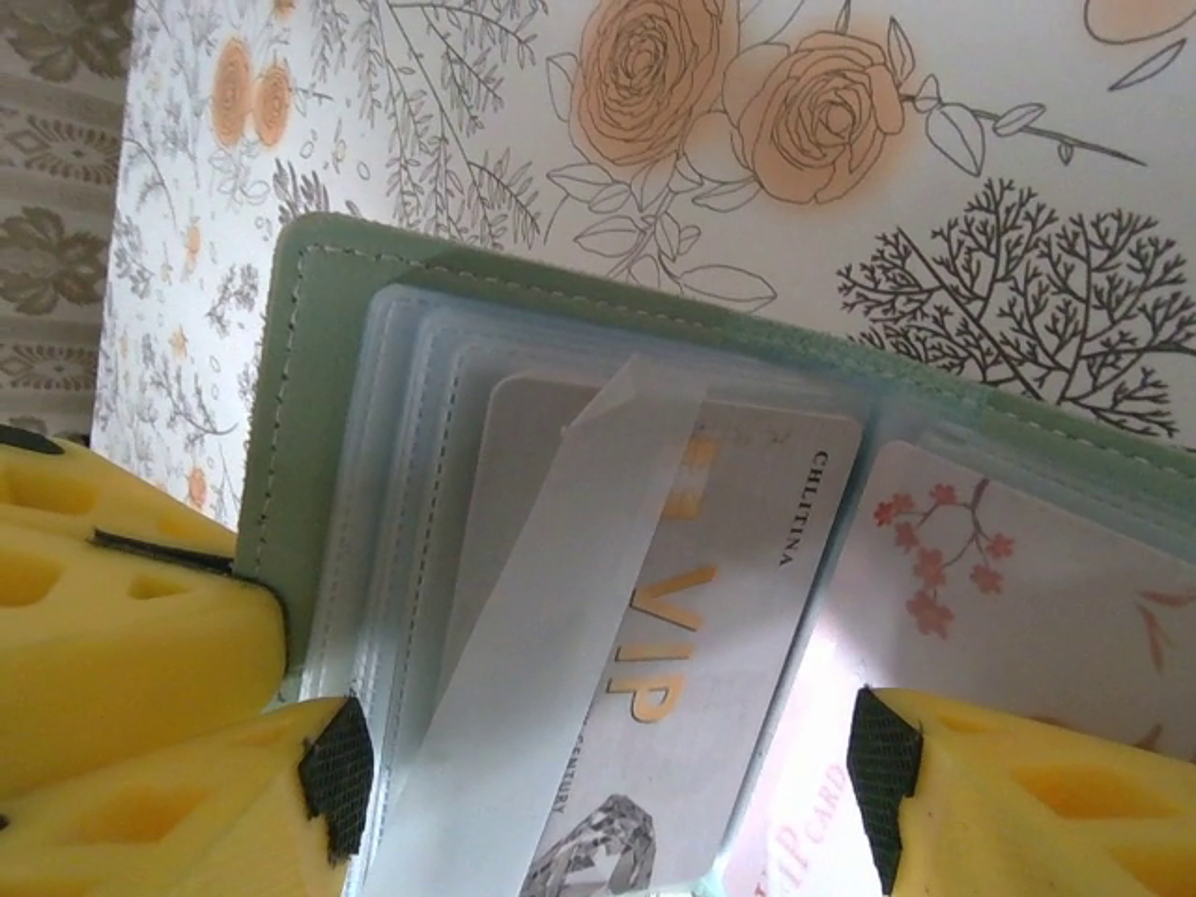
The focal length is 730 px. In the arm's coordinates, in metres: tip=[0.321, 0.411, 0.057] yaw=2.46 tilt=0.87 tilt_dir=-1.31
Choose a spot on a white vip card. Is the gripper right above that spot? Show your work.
White vip card: at (686, 755)
Going straight down, the gripper lands at: (726, 681)
Gap right in the image: about -0.008 m
Gap up in the image: about -0.013 m
Image right, in the arm's axes = (cos(yaw), sin(yaw)) = (cos(2.46), sin(2.46)) = (-0.777, 0.630)
Image up, in the arm's axes = (-sin(yaw), cos(yaw)) = (-0.630, -0.777)
Move = gap right * image right + gap up * image up = -0.008 * (-0.777, 0.630) + (-0.013) * (-0.630, -0.777) = (0.014, 0.005) m
Goal = tip + move = (0.321, 0.411) + (0.014, 0.005) = (0.335, 0.416) m
Length of the move = sqrt(0.014^2 + 0.005^2) = 0.015 m
Lined up (within 0.02 m)? 0.015 < 0.02, so yes
